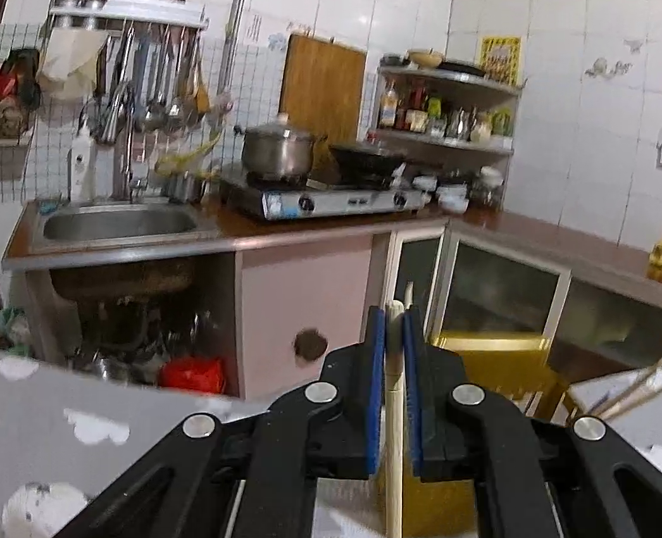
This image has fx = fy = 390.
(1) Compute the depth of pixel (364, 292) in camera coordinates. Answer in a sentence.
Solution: It's roughly 145 centimetres from the lens.
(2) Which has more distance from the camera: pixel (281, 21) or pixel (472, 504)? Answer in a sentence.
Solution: That's pixel (281, 21).
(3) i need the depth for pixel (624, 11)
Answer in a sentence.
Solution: It's 113 centimetres away.
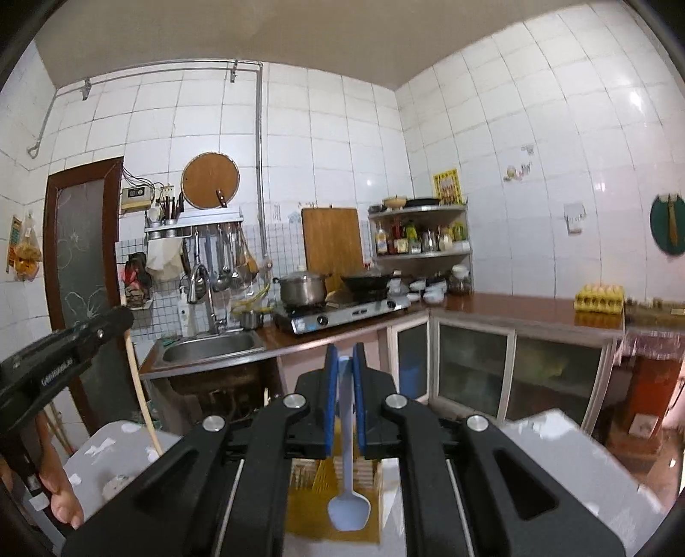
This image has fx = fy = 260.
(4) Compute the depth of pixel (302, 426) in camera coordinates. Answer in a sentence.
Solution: It's roughly 7 centimetres from the lens.
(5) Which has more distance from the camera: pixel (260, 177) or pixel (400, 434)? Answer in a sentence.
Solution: That's pixel (260, 177).
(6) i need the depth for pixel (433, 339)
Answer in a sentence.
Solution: It's 147 centimetres away.
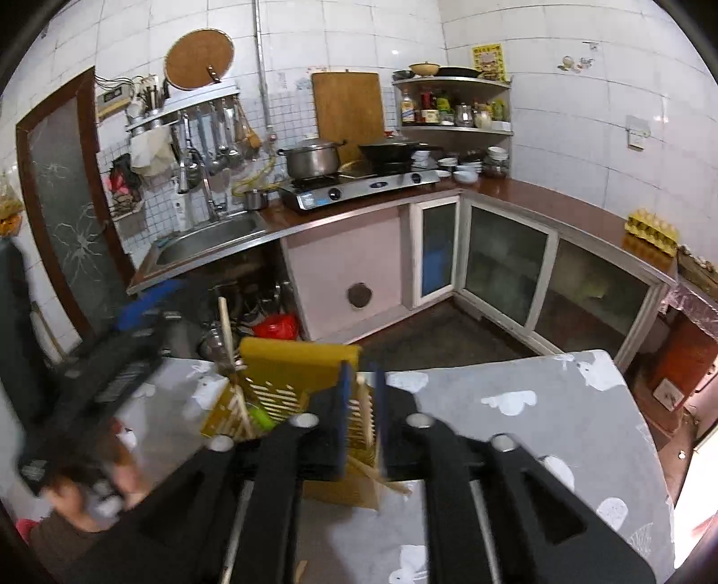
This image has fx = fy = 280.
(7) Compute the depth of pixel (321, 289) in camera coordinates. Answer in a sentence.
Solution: It's roughly 118 centimetres from the lens.
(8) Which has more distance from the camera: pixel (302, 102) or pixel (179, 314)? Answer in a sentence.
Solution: That's pixel (302, 102).
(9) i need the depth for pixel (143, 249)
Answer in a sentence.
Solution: It's 113 centimetres away.
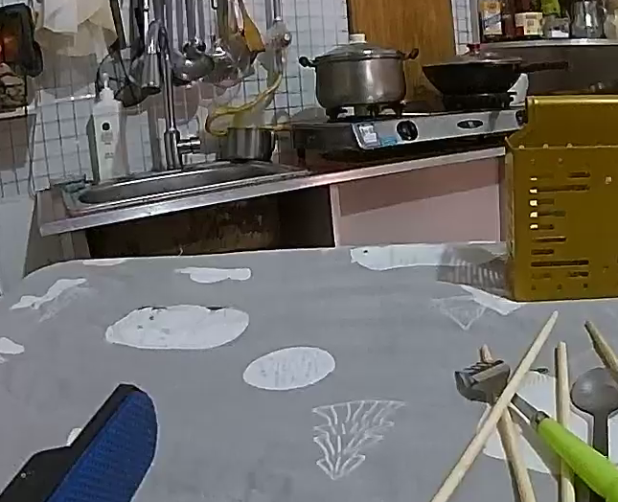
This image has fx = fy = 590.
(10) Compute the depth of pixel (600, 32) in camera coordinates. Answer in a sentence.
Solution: It's roughly 183 centimetres from the lens.
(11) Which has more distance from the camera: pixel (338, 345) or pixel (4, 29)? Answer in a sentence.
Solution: That's pixel (4, 29).
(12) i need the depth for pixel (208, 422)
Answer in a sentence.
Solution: It's 33 centimetres away.
